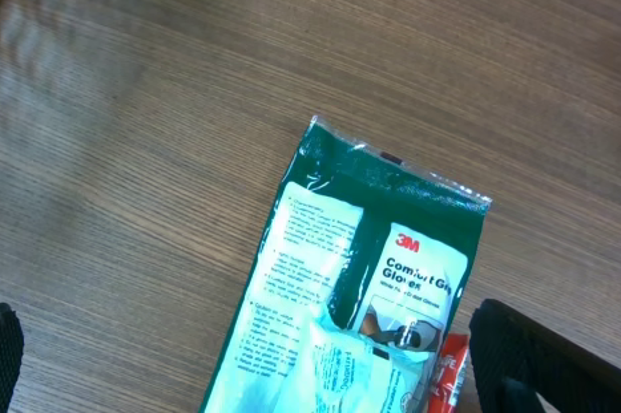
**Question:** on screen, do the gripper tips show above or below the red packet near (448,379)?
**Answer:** The gripper tips appear above the red packet near (448,379) in the camera image.

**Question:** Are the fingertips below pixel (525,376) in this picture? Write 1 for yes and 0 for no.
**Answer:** 0.

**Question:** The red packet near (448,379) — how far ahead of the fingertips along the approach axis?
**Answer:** It's 3.9 inches.

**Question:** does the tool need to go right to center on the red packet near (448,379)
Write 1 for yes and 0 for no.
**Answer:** 1

